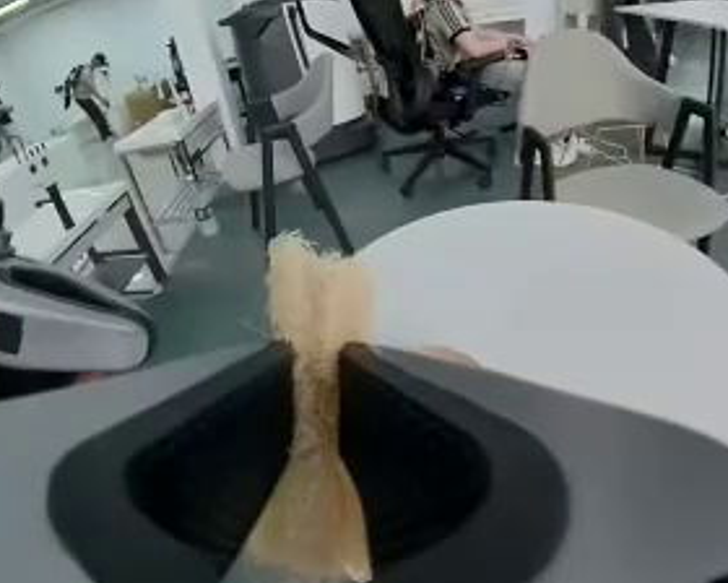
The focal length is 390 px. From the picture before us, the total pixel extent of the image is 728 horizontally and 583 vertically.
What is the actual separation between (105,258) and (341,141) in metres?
1.453

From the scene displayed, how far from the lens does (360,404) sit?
11.2 cm

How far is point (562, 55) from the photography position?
87.6cm

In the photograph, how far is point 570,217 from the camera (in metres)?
0.512

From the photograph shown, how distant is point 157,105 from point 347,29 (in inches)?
137.40

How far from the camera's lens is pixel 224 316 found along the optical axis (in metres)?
1.524

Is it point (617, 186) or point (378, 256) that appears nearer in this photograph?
point (378, 256)

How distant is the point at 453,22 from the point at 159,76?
420.4 cm

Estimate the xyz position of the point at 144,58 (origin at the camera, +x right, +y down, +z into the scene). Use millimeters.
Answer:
(-2746, -2722, 3793)

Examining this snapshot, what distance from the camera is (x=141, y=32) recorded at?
3.569m

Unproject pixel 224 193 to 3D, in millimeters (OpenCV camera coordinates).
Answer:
(-850, -564, 2259)

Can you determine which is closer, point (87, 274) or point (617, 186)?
point (617, 186)

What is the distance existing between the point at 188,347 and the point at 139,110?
4.360 meters

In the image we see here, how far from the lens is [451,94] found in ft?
5.139

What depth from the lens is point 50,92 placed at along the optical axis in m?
3.757

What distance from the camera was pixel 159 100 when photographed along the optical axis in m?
4.175

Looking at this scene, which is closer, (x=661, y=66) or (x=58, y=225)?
(x=58, y=225)
